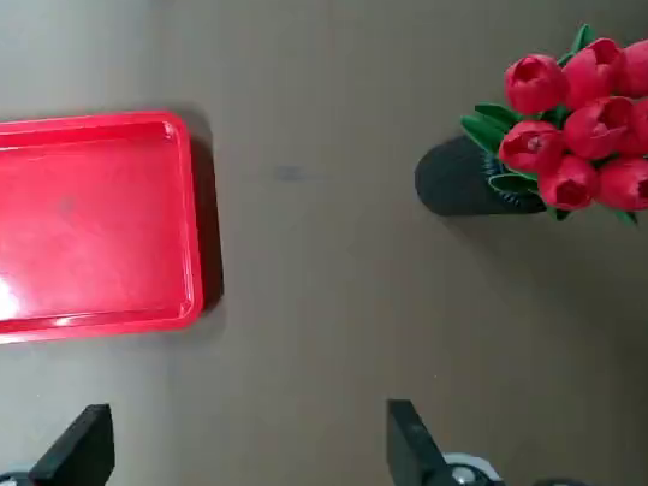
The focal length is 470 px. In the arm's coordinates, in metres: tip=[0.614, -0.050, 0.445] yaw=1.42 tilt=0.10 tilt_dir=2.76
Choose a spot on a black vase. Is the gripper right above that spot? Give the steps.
Black vase: pixel (464, 179)
Spot straight below the gripper: (266, 279)
Error right in the image ≈ 0.196 m
Error up in the image ≈ 0.110 m
Image right, in the arm's axes = (cos(yaw), sin(yaw)) = (cos(1.42), sin(1.42)) = (0.150, 0.989)
Image up, in the arm's axes = (-sin(yaw), cos(yaw)) = (-0.989, 0.150)
Move = error right * image right + error up * image up = 0.196 * (0.150, 0.989) + 0.110 * (-0.989, 0.150) = (-0.079, 0.210) m
Target = tip + move = (0.614, -0.050) + (-0.079, 0.210) = (0.535, 0.160) m
Length of the move = sqrt((-0.079)^2 + 0.210^2) = 0.224 m
Lined up (within 0.02 m)? 0.224 >= 0.02, so no
